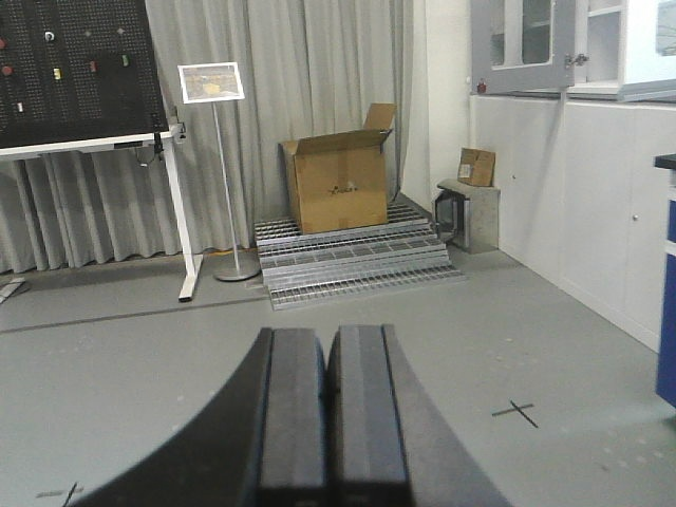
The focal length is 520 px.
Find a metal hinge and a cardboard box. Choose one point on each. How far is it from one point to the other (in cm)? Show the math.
Metal hinge: at (581, 58), depth ≈ 210.8 cm
Cardboard box: at (477, 163), depth ≈ 286.6 cm
Difference in the image plane ≈ 37.5 cm
Depth difference = 286.6 - 210.8 = 75.8 cm
Total distance = sqrt(difference in the image plane^2 + depth difference^2) = sqrt(37.5^2 + 75.8^2) = 84.6 cm
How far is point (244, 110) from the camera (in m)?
3.135
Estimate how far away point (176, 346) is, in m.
2.177
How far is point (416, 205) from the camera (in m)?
3.481
